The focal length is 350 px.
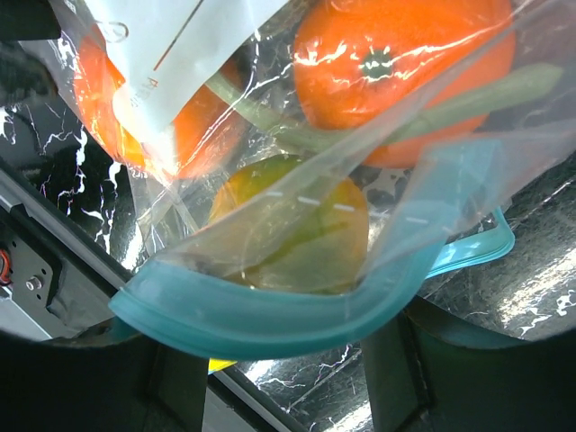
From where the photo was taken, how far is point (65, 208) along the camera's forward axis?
0.294 meters

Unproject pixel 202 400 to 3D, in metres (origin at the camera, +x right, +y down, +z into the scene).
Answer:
(-0.028, 0.058, 0.112)

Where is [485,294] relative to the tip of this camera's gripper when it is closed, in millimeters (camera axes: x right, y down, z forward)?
(100, 19, 28)

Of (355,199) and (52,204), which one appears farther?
(52,204)

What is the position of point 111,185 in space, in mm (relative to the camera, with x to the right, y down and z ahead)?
(-134, -25, 260)

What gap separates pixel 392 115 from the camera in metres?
0.107

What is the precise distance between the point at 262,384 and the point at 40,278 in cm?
23.7

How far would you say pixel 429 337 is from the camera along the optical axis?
6.8 cm

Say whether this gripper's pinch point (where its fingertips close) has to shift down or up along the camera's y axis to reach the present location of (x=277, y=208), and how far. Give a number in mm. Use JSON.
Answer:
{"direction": "up", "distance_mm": 23}

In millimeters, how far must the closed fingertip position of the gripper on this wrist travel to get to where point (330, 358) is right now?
115

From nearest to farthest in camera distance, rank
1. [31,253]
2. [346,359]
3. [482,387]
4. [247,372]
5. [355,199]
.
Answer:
[482,387], [355,199], [346,359], [247,372], [31,253]

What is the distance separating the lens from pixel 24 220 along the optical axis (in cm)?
32.2

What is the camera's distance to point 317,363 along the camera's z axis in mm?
239

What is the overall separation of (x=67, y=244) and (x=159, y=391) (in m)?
0.297

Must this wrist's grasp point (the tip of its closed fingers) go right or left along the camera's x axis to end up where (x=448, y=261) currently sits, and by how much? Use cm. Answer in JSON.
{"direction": "right", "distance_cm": 7.9}

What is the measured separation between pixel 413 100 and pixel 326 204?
0.040m

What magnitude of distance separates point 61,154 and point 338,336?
11.08 inches

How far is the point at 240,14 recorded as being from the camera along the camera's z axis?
0.287 ft

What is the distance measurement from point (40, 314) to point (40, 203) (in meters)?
0.135

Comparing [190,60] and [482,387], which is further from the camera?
[190,60]

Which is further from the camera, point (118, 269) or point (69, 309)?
point (69, 309)

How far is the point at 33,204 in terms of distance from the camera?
1.025ft

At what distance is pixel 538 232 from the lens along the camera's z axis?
0.517ft

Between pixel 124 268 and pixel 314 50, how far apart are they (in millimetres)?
252

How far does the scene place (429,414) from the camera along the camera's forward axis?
0.223ft

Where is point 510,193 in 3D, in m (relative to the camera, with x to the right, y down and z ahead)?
(0.096, -0.011, 0.153)

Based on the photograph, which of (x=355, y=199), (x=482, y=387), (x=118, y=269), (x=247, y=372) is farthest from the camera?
(x=118, y=269)
